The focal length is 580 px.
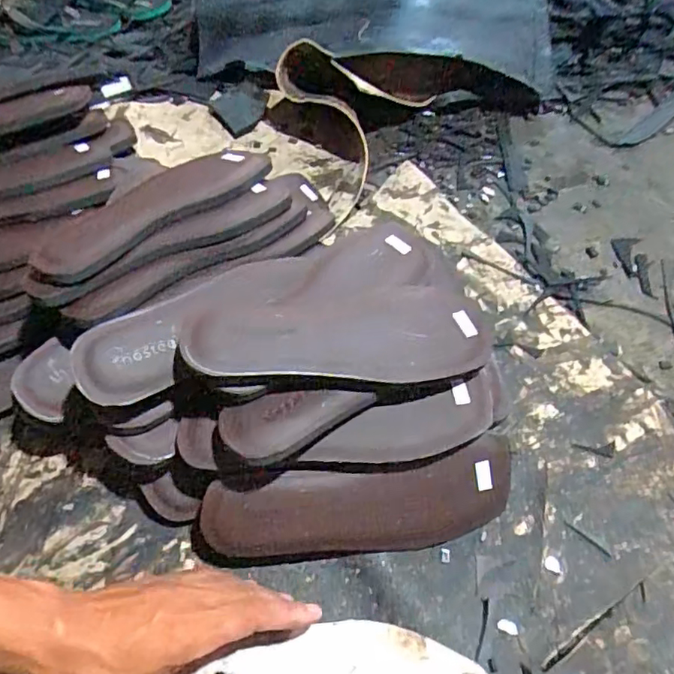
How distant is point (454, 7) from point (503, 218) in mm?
385

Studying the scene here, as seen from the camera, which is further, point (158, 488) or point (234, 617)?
point (158, 488)

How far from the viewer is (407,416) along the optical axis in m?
0.471

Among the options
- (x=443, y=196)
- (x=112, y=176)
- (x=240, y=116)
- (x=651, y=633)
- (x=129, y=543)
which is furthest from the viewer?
(x=240, y=116)

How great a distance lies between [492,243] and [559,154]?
0.212 m

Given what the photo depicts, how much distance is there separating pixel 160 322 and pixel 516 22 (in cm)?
78.9

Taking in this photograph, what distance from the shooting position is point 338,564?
1.592 ft

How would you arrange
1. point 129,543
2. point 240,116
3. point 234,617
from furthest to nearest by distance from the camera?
1. point 240,116
2. point 129,543
3. point 234,617

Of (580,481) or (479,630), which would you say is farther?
(580,481)

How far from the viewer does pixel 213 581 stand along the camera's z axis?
410 millimetres

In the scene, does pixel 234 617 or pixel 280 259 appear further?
pixel 280 259

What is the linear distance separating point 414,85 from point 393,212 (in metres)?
0.233

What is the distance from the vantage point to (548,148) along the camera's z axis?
32.23 inches

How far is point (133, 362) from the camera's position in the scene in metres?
0.450

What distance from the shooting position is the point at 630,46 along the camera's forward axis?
0.923 meters

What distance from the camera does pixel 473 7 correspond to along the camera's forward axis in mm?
898

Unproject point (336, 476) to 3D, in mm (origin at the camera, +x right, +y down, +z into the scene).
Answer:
(0, 114, 472)

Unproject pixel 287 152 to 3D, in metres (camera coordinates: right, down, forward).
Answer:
(-0.072, -0.265, 0.831)

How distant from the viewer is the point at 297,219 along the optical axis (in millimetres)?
578

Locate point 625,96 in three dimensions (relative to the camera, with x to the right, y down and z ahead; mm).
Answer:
(447, -372, 895)

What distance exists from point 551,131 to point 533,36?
7.12 inches

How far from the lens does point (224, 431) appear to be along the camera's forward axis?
43.2 centimetres

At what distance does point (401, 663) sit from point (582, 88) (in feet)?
2.823
